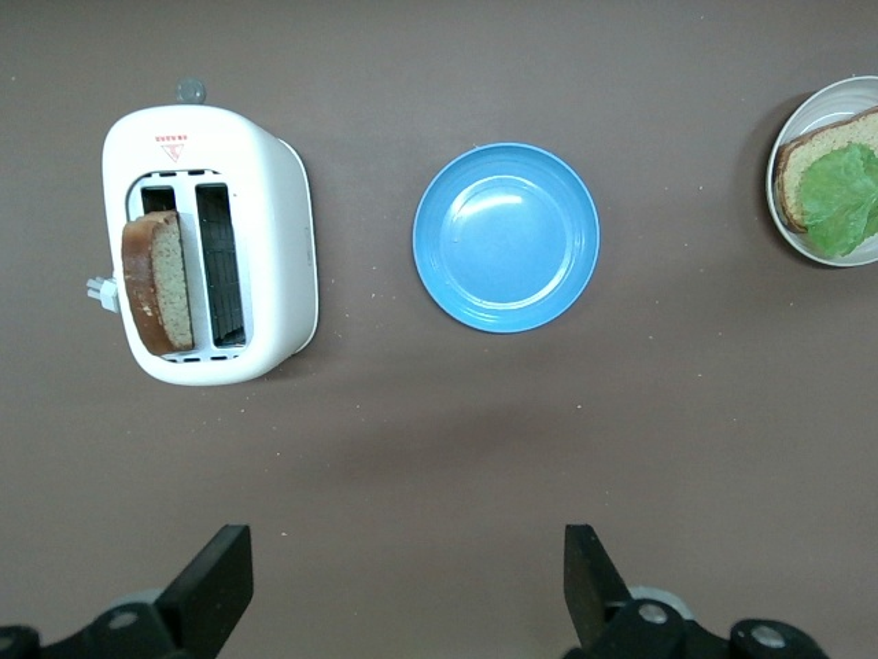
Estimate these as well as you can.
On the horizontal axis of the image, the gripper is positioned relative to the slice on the right.
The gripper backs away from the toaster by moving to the right.
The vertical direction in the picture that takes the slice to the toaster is up.
